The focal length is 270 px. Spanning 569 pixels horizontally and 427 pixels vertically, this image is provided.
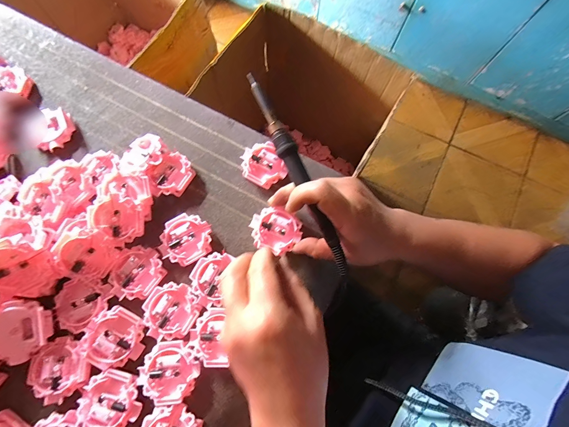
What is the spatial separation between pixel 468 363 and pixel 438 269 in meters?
0.095

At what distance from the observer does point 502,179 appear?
1071 millimetres

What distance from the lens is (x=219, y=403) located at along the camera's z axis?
0.260 meters

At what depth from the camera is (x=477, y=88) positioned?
3.605ft

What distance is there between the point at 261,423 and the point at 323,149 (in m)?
0.890

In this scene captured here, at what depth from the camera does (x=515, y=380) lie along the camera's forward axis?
216 millimetres

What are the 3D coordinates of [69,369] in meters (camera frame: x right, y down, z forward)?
(-0.205, 0.149, 0.256)

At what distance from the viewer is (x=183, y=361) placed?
0.255 metres

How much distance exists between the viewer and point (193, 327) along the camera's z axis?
267mm

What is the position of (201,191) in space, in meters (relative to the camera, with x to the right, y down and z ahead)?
(-0.097, -0.026, 0.320)

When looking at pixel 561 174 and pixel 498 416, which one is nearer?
pixel 498 416

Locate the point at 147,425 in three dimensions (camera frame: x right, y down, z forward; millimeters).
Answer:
(-123, 190, 241)

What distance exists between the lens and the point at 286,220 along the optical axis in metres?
0.296

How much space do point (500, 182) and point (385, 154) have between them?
45.2 cm

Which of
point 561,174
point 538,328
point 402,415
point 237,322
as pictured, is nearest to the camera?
point 237,322

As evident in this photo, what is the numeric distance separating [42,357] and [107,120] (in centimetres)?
27.2

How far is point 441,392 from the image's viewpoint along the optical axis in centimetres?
26.2

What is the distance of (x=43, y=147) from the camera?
32.6cm

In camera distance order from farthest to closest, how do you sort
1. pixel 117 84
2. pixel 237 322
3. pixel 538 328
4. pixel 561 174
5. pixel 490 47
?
1. pixel 561 174
2. pixel 490 47
3. pixel 117 84
4. pixel 538 328
5. pixel 237 322

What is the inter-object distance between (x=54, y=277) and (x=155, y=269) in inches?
3.70

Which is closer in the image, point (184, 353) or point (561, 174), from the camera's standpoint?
point (184, 353)

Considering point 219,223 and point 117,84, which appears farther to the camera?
point 117,84

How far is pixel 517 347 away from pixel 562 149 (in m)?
1.355
